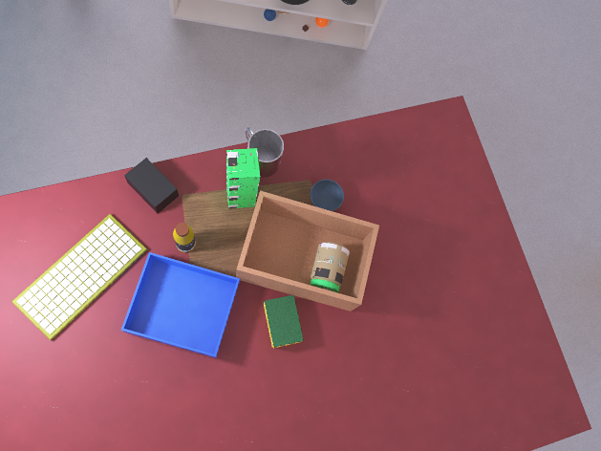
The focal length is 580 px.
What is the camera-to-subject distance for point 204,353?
133.7 cm

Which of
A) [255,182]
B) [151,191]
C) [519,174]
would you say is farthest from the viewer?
[519,174]

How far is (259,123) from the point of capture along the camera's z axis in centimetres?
253.9

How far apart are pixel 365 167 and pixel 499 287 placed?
1.560 ft

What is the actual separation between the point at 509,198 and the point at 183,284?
1711 millimetres

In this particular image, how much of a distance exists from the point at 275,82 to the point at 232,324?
1.476 metres

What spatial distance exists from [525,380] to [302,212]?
71.2 cm

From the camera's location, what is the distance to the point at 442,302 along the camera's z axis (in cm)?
150.2

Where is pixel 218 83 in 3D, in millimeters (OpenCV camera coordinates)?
(-362, -625, 2566)

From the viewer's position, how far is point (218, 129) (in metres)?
2.508

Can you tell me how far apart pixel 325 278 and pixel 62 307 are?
0.621m

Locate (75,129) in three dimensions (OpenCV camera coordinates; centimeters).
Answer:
(-93.9, -40.0, 242.7)

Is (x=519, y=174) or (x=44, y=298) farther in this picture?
(x=519, y=174)

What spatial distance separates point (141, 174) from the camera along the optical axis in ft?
4.704

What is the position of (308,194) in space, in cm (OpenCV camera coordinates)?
(2.0, -8.2, 153.3)

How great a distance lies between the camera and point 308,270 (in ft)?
4.835

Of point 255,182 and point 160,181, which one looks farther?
point 160,181

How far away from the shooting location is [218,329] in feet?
4.624

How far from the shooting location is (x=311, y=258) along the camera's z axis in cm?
148.4

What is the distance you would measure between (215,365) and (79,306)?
34.8 centimetres

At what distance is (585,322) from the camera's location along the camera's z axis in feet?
8.142

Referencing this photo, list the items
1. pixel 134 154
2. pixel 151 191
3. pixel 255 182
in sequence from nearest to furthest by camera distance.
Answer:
1. pixel 255 182
2. pixel 151 191
3. pixel 134 154
